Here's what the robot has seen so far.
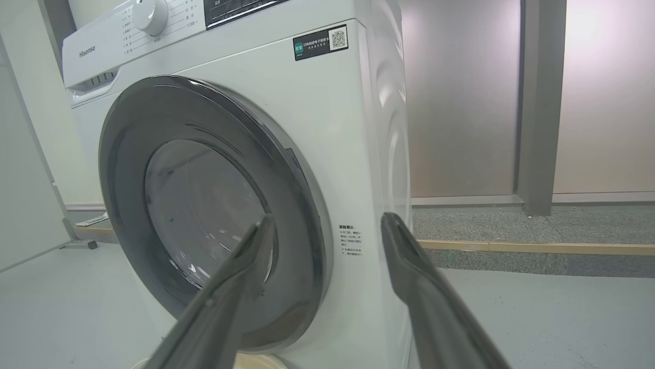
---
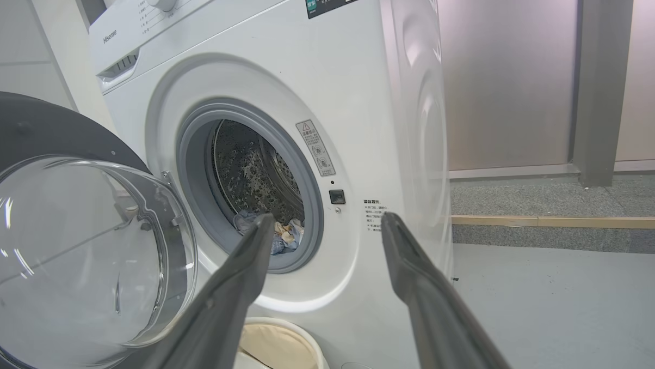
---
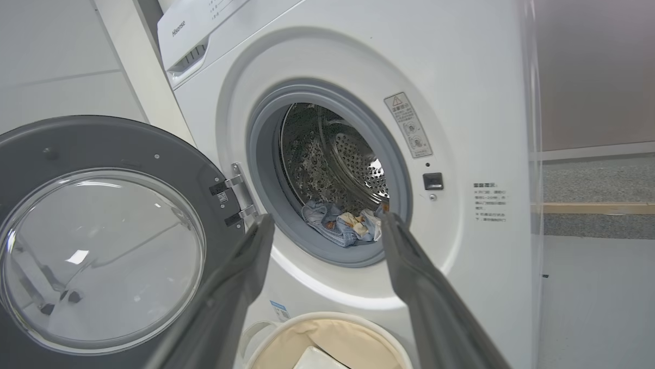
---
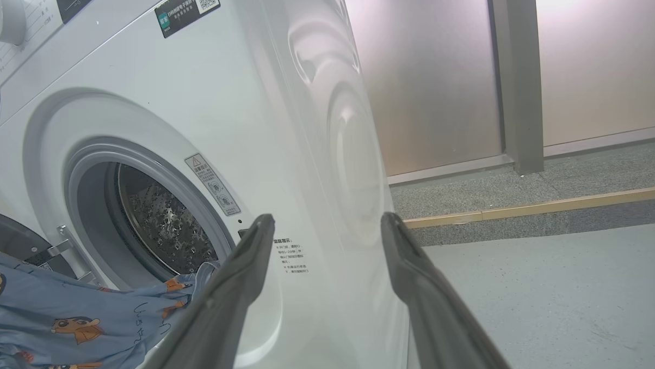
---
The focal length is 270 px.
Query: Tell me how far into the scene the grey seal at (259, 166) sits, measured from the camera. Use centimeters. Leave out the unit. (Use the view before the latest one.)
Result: 54.5
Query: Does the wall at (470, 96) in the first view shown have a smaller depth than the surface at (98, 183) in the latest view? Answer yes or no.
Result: No.
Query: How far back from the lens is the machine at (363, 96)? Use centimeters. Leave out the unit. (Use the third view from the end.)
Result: 30.2
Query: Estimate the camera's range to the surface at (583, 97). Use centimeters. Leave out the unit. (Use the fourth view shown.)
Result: 93.0
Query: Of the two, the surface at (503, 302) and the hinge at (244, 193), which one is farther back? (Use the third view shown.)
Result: hinge at (244, 193)
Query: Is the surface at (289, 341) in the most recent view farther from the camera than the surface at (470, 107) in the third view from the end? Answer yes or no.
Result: No.
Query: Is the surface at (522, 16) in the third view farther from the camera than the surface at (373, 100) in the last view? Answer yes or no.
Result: No.
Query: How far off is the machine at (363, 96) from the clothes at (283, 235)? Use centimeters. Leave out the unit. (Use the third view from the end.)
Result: 38.2
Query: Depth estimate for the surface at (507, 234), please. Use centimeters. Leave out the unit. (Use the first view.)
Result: 98.8
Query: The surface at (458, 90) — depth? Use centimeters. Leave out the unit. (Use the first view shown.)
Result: 108.8
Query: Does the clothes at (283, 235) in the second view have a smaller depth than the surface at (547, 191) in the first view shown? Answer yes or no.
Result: Yes.
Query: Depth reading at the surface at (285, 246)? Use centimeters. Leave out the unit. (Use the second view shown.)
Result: 59.1
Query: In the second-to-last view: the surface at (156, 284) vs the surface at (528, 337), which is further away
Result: surface at (156, 284)
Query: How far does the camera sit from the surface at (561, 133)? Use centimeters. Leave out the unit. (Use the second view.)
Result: 97.7
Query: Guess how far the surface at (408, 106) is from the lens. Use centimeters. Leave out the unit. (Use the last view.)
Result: 107.7
